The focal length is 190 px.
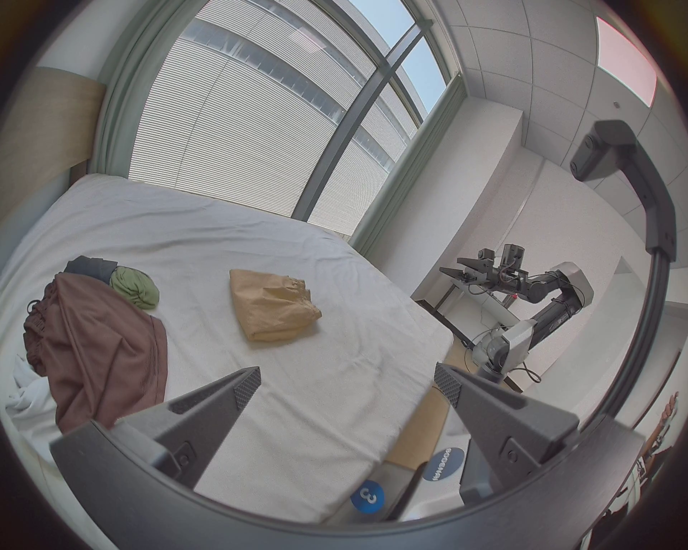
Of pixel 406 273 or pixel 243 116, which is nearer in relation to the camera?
pixel 243 116

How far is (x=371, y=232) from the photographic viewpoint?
2159 millimetres

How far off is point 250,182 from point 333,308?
116.6cm

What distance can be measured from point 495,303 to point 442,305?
74.7cm

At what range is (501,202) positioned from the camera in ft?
6.547

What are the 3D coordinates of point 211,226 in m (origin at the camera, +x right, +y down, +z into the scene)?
(-0.576, -0.212, 0.688)

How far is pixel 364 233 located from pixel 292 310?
175.1 cm

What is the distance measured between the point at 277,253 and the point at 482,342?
2646 mm

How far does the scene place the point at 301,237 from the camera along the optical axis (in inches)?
46.51

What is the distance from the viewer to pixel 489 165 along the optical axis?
1.548 metres

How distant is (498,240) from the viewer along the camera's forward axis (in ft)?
6.763

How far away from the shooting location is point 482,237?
2180 millimetres

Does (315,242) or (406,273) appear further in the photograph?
(406,273)

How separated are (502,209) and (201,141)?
3.299m

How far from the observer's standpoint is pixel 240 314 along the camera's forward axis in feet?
1.341

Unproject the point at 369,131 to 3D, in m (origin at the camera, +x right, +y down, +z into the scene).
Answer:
(0.234, -1.327, 1.440)

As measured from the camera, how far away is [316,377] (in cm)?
40.6

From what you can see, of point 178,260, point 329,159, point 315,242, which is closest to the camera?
point 178,260

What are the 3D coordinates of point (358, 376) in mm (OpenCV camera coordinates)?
(41, 277, 470)

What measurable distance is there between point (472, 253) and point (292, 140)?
8.325 feet

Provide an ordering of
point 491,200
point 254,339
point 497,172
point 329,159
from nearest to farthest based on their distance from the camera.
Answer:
point 254,339 < point 329,159 < point 497,172 < point 491,200

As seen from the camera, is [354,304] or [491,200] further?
[491,200]

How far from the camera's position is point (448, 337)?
1.055 m
